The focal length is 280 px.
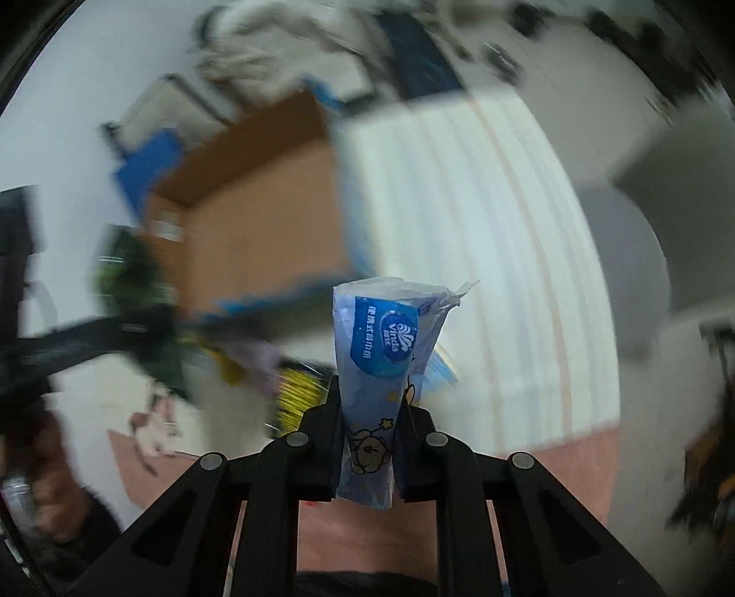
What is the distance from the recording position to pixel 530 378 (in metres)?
0.258

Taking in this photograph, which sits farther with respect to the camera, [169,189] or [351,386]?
[169,189]

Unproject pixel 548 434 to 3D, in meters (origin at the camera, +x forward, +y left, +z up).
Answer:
(0.245, -0.195, -0.133)

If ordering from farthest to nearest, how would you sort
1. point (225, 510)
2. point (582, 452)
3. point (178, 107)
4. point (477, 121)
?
1. point (178, 107)
2. point (477, 121)
3. point (582, 452)
4. point (225, 510)

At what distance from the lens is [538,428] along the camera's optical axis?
24.9 centimetres

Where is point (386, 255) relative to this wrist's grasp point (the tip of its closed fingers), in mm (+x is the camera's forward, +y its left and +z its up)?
(182, -16, 101)

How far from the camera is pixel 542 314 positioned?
259mm

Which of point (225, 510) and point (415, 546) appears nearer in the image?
point (225, 510)

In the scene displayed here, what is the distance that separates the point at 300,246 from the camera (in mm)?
334

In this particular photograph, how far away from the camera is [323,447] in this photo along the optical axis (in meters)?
0.074

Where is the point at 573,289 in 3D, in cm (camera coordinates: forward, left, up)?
(25.0, -21.9, 2.6)

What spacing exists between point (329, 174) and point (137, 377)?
545 millimetres

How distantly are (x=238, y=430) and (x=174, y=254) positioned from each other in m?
0.282

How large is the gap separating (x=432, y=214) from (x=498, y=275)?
3.90 inches

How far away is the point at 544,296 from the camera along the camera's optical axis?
0.260 metres

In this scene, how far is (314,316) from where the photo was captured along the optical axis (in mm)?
319

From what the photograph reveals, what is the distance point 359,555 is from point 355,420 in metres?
0.366

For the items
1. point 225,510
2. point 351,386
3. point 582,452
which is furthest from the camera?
point 582,452

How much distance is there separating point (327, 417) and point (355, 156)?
34.7cm

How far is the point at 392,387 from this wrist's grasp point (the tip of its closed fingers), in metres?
0.055

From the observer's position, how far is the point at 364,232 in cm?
32.2

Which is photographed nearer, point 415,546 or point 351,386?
point 351,386

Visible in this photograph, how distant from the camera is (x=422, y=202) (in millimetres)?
305

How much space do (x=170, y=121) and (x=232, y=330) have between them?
2.820ft

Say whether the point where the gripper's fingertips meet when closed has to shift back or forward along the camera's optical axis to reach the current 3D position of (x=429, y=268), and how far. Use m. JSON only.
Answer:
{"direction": "forward", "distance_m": 0.167}

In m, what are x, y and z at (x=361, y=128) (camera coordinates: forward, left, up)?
(0.337, 0.013, 0.259)

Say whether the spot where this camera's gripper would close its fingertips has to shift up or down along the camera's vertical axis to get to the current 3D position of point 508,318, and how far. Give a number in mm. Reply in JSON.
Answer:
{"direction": "up", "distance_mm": 30}
